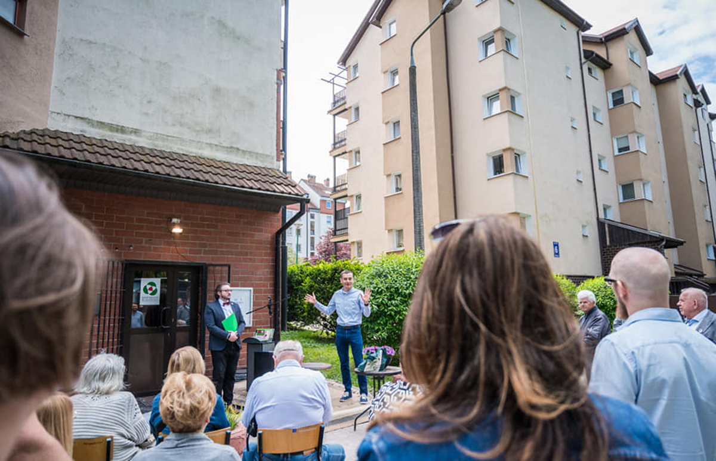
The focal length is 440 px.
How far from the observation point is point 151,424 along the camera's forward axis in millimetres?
3875

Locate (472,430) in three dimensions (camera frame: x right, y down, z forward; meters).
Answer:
(0.23, 0.41, 0.90)

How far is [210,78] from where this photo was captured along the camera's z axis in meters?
9.41

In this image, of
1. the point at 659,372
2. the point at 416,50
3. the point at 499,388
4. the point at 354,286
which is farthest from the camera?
the point at 416,50

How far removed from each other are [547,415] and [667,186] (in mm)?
30605

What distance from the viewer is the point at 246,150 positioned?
970cm

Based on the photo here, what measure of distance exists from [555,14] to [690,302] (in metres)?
17.9

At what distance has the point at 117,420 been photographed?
333 centimetres

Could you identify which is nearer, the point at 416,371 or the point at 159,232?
the point at 416,371

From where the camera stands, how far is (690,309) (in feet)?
20.6

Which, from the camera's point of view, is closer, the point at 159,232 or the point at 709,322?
the point at 709,322

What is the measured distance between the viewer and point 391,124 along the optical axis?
20.4 metres

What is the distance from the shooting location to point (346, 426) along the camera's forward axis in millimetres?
6082

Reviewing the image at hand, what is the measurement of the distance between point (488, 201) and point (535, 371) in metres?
16.8

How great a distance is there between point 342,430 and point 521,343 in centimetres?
557

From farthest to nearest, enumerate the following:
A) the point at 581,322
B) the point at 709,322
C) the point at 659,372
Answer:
the point at 581,322, the point at 709,322, the point at 659,372

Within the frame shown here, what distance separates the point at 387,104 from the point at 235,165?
41.5 ft

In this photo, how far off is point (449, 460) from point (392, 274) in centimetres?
970

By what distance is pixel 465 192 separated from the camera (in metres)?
18.0

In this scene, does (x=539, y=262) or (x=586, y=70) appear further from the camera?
(x=586, y=70)

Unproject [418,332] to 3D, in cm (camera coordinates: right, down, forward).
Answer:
(15, 25, 108)

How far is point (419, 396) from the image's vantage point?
1047 millimetres

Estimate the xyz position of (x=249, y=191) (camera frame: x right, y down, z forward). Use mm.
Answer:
(-2050, -730, 8266)
